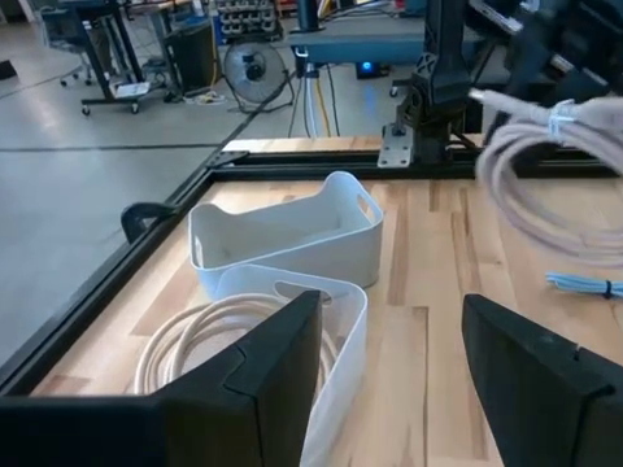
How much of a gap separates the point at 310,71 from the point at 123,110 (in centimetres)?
352.1

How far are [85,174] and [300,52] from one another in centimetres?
241.5

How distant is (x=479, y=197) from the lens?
588 mm

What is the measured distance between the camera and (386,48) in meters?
0.98

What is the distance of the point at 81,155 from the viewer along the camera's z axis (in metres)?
3.29

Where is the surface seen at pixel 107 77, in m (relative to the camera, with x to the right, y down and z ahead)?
(-1.855, -1.431, 4.049)

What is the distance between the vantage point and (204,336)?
38.3cm

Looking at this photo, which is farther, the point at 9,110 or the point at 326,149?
the point at 9,110

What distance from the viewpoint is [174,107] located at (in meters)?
4.02

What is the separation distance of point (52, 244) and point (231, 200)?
200.9 cm

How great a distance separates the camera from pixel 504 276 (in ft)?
1.47

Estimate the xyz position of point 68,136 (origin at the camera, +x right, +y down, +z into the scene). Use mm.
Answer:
(-1977, -791, 3648)

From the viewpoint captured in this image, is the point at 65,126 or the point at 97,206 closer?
the point at 97,206

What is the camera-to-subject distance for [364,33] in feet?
3.33

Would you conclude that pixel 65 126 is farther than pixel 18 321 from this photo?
Yes

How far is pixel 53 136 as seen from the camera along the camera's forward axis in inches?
146.30

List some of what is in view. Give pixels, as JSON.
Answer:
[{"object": "coiled beige HDMI cable", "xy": [584, 169]}]

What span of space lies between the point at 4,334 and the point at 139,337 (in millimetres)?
1703
